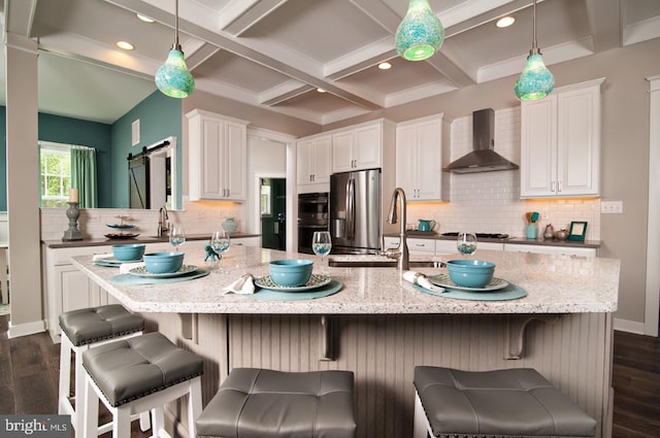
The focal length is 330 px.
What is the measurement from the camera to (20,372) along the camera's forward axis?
231 cm

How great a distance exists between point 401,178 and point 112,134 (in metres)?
4.48

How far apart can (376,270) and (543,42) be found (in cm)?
348

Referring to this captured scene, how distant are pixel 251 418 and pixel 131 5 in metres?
2.93

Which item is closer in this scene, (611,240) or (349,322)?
(349,322)

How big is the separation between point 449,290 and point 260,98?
4.46 metres

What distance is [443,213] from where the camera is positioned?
4395 mm

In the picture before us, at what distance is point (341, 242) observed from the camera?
462 cm

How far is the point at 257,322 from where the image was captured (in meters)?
1.28

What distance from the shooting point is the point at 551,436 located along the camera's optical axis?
819 mm

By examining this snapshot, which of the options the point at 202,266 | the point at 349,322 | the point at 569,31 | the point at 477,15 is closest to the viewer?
the point at 349,322

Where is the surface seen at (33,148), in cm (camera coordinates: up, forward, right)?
(64, 301, -272)

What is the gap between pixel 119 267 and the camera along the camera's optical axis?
5.21 feet

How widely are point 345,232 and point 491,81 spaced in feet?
8.51

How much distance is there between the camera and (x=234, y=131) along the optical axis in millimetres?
4289

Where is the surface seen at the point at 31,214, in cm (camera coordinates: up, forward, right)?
(4, 304, -276)

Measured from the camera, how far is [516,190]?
12.5 ft

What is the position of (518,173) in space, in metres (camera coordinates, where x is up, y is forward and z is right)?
(0.52, 3.79, 2.17)

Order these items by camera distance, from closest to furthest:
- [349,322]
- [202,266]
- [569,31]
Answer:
[349,322] < [202,266] < [569,31]

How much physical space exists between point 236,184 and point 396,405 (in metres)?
3.58

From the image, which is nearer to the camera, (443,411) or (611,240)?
(443,411)

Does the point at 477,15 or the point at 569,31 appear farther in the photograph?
the point at 569,31

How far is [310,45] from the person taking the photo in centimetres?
346
